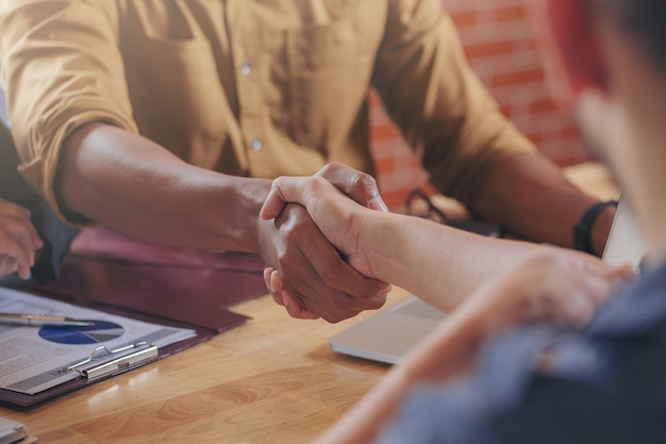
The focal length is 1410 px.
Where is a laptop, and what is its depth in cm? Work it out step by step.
Position in the image: (425, 316)
Edges: (335, 350), (639, 233)
Span in the image = sqrt((639 - 335)^2 + (350 - 233)^2) = 326 px
Real span: about 28.6 cm
Depth = focal length * real span / span in the image = 1410 * 28.6 / 326 = 123.7 cm
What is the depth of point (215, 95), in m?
1.71
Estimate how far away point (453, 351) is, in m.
0.85
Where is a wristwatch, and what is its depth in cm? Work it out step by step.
Position in the image: (587, 225)
Edges: (577, 249), (601, 202)
Span in the image = sqrt((601 - 577)^2 + (249 - 202)^2) = 53 px
Real span: about 5.8 cm
Depth = focal length * real span / span in the image = 1410 * 5.8 / 53 = 154.3 cm
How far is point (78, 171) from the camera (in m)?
1.46
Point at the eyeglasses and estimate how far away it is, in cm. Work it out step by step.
Position in the image: (425, 208)
Edges: (408, 197), (450, 223)
Span in the image = sqrt((450 - 408)^2 + (223 - 197)^2) = 49 px
Real span: about 5.8 cm
Depth = focal length * real span / span in the image = 1410 * 5.8 / 49 = 166.9 cm
